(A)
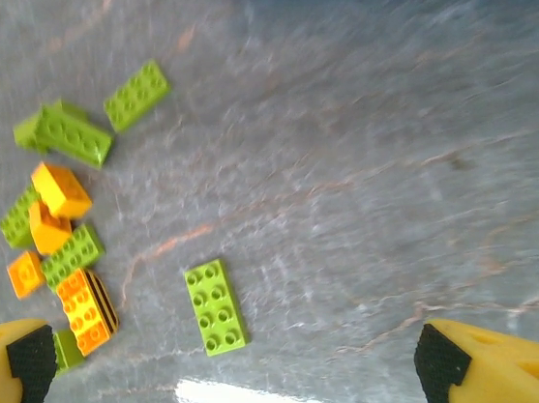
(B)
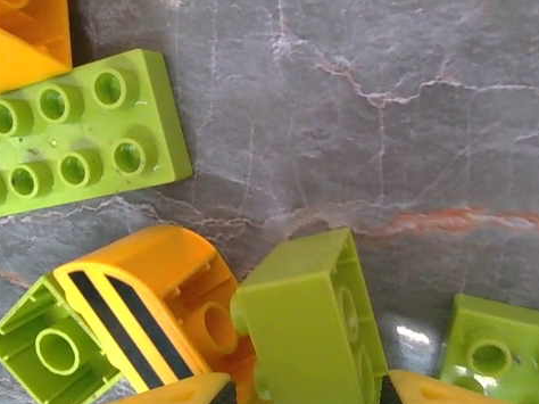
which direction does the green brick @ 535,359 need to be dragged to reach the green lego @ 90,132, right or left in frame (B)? left
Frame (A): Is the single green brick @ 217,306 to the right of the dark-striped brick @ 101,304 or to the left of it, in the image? right
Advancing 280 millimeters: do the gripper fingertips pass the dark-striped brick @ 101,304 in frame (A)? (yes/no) Yes.
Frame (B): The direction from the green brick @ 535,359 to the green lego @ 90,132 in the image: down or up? up
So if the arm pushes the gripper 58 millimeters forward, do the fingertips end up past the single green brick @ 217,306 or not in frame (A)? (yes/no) No.
